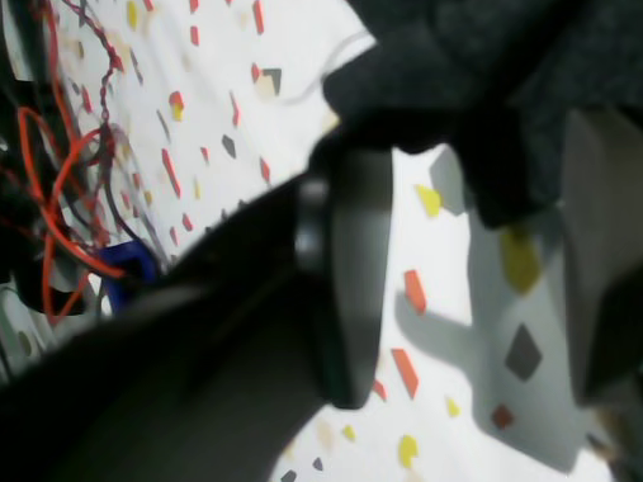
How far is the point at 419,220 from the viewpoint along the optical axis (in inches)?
5.93

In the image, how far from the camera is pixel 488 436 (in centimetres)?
15.4

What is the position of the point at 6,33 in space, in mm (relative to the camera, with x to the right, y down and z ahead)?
(-144, -99, 370)

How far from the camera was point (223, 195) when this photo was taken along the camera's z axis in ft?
0.774

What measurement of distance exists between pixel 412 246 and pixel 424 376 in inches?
1.36

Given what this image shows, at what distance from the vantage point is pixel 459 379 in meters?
0.157

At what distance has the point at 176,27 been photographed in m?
0.225

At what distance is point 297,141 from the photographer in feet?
0.608

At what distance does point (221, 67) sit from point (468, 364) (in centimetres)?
11.3

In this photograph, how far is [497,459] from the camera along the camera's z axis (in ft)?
0.505

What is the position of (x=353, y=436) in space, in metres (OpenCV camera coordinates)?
(0.010, 0.057, 0.209)

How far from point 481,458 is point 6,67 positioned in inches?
12.36

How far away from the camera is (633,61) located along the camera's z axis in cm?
9.3

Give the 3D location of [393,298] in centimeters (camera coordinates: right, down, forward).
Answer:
(1.8, 1.4, 16.8)

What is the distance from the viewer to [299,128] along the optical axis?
0.597ft
